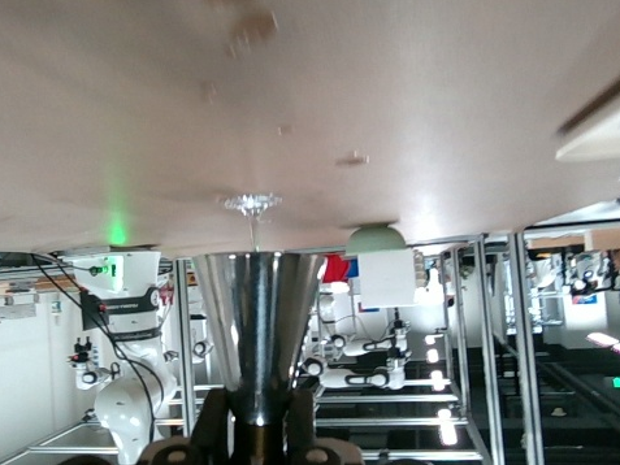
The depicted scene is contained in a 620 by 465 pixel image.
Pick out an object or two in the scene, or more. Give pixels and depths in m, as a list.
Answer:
- cup (251, 318): 0.139 m

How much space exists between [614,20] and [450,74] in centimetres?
6.4

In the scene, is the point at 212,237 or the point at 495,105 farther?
the point at 212,237

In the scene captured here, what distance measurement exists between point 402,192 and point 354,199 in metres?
0.060

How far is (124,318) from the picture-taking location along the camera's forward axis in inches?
43.45

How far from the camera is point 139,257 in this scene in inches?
44.31

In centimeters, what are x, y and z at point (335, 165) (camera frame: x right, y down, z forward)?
(2.1, -5.5, 41.8)

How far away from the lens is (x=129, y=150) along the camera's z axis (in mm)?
312

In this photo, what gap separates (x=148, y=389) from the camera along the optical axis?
108.2 centimetres

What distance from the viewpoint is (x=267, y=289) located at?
13.9 cm

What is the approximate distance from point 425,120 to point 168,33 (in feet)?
0.579

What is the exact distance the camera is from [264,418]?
0.459 ft

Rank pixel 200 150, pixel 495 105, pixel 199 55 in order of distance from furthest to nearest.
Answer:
pixel 200 150
pixel 495 105
pixel 199 55

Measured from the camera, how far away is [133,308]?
1109 mm

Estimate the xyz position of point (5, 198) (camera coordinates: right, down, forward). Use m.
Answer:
(-0.267, -0.030, 0.431)

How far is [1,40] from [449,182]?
0.471m

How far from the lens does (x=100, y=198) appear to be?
0.473 metres

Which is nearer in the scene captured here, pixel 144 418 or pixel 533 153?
pixel 533 153
